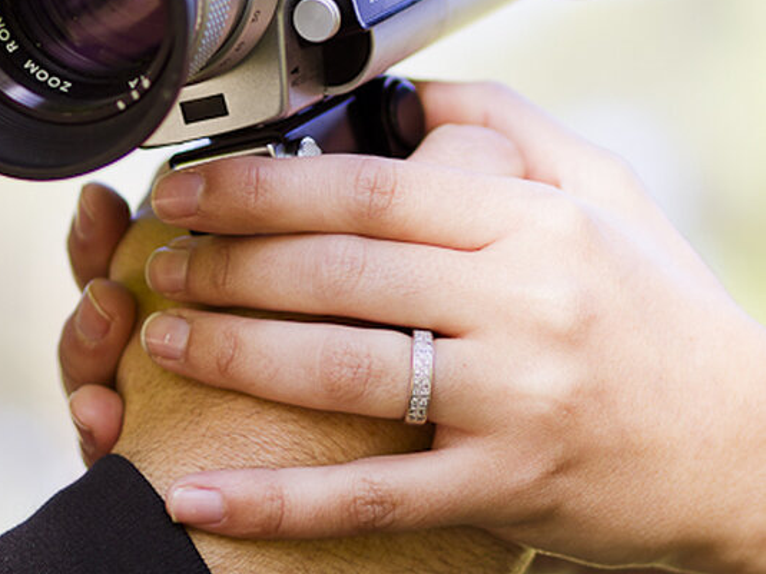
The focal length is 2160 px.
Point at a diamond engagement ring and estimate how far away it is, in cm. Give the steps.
Location: (420, 377)
Opposite edges: (417, 424), (424, 328)
Size in pixels = sqrt((424 - 417)**2 + (424 - 328)**2) = 96 px
True size ~ 1.8 cm
Depth = focal length * true size / size in pixels = 2160 * 1.8 / 96 = 40.5 cm
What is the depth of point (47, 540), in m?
0.41
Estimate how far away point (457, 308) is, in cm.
41.8
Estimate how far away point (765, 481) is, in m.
0.43
